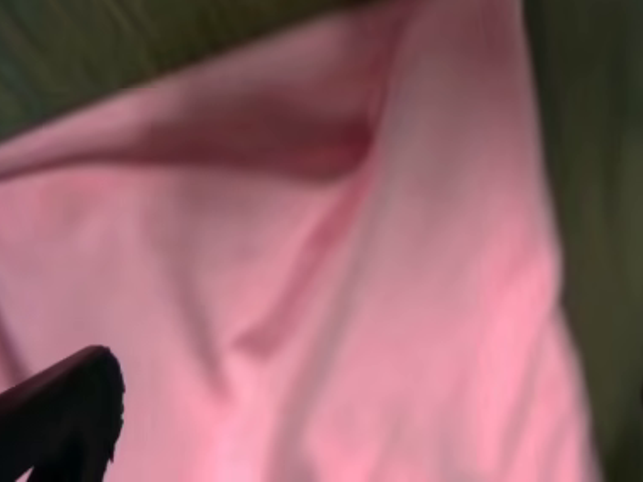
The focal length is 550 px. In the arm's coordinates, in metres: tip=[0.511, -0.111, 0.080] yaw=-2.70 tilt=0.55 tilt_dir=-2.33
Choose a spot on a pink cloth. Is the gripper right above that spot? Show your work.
Pink cloth: pixel (272, 226)
Where the gripper would land: (232, 223)
Offset right in the picture: about 0.012 m
Offset up in the picture: about -0.003 m
Picture right, in the arm's axes = (cos(yaw), sin(yaw)) = (cos(-2.70), sin(-2.70)) = (-0.904, -0.427)
Picture up, in the arm's axes = (-sin(yaw), cos(yaw)) = (0.427, -0.904)
Move = offset right * picture right + offset up * picture up = 0.012 * (-0.904, -0.427) + (-0.003) * (0.427, -0.904) = (-0.012, -0.002) m
Target = tip + move = (0.511, -0.111) + (-0.012, -0.002) = (0.499, -0.113) m
Length of the move = sqrt((-0.012)^2 + (-0.002)^2) = 0.012 m
Lined up (within 0.02 m)? 0.012 < 0.02, so yes
